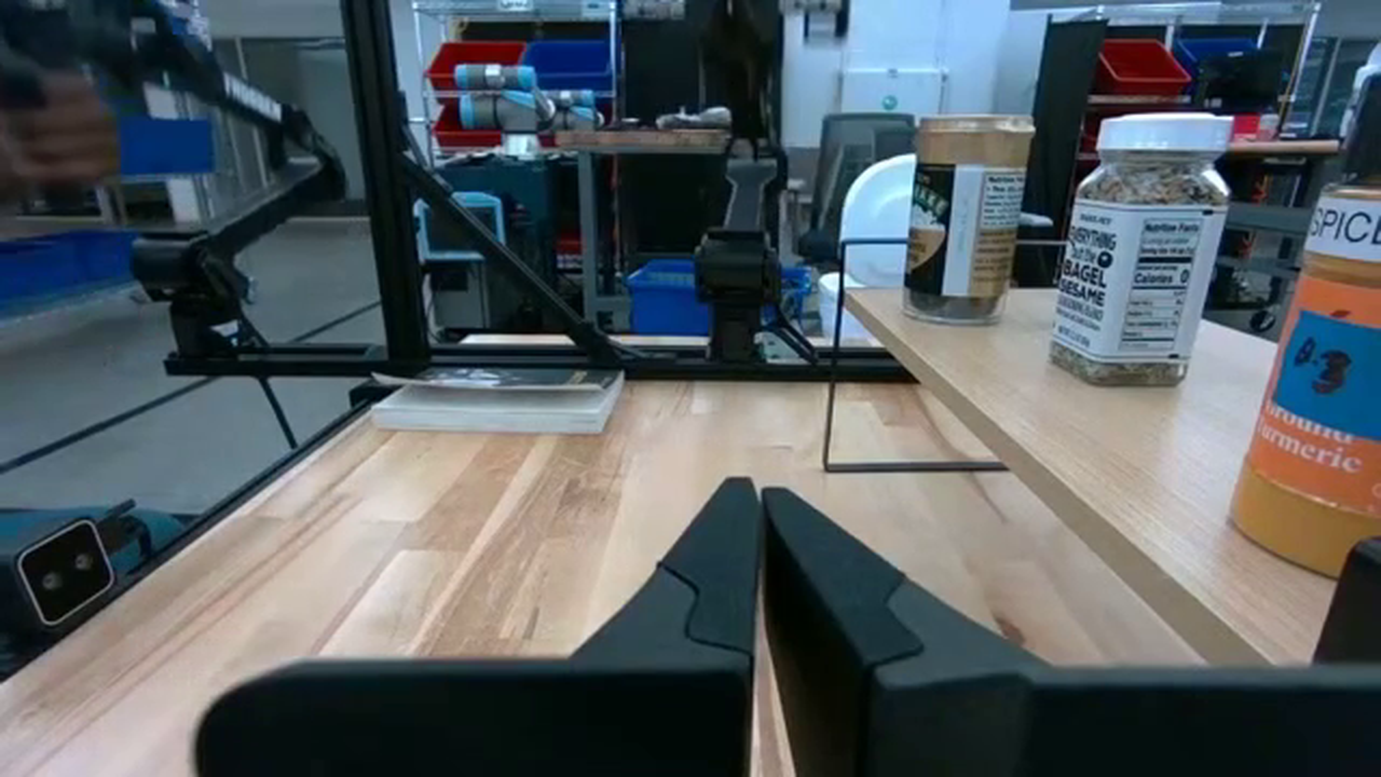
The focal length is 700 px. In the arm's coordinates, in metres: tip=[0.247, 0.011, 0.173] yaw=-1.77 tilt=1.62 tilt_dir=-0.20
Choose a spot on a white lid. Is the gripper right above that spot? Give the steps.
White lid: at (1153, 130)
Going straight down, the gripper lands: below the picture
Error right in the picture ~ 0.163 m
Error up in the picture ~ 0.183 m
Picture right, in the arm's axes = (cos(yaw), sin(yaw)) = (cos(-1.77), sin(-1.77)) = (-0.198, -0.980)
Picture up, in the arm's axes = (-sin(yaw), cos(yaw)) = (0.980, -0.198)
Move = error right * picture right + error up * picture up = 0.163 * (-0.198, -0.980) + 0.183 * (0.980, -0.198) = (0.147, -0.196) m
Target = tip + move = (0.247, 0.011) + (0.147, -0.196) = (0.394, -0.185) m
Length of the move = sqrt(0.147**2 + (-0.196)**2) = 0.245 m
Lined up (within 0.02 m)? 0.245 >= 0.02, so no
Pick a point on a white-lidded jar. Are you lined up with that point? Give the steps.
White-lidded jar: at (1149, 219)
Going straight down, the gripper lands: below the picture
Error right in the picture ~ 0.166 m
Error up in the picture ~ 0.178 m
Picture right, in the arm's axes = (cos(yaw), sin(yaw)) = (cos(-1.77), sin(-1.77)) = (-0.198, -0.980)
Picture up, in the arm's axes = (-sin(yaw), cos(yaw)) = (0.980, -0.198)
Move = error right * picture right + error up * picture up = 0.166 * (-0.198, -0.980) + 0.178 * (0.980, -0.198) = (0.142, -0.198) m
Target = tip + move = (0.247, 0.011) + (0.142, -0.198) = (0.389, -0.187) m
Length of the move = sqrt(0.142**2 + (-0.198)**2) = 0.244 m
Lined up (within 0.02 m)? 0.244 >= 0.02, so no
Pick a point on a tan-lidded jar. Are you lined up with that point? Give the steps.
Tan-lidded jar: at (972, 147)
Going straight down, the gripper lands: below the picture
Error right in the picture ~ 0.135 m
Error up in the picture ~ 0.288 m
Picture right, in the arm's axes = (cos(yaw), sin(yaw)) = (cos(-1.77), sin(-1.77)) = (-0.198, -0.980)
Picture up, in the arm's axes = (-sin(yaw), cos(yaw)) = (0.980, -0.198)
Move = error right * picture right + error up * picture up = 0.135 * (-0.198, -0.980) + 0.288 * (0.980, -0.198) = (0.256, -0.189) m
Target = tip + move = (0.247, 0.011) + (0.256, -0.189) = (0.503, -0.178) m
Length of the move = sqrt(0.256**2 + (-0.189)**2) = 0.318 m
Lined up (within 0.02 m)? 0.318 >= 0.02, so no
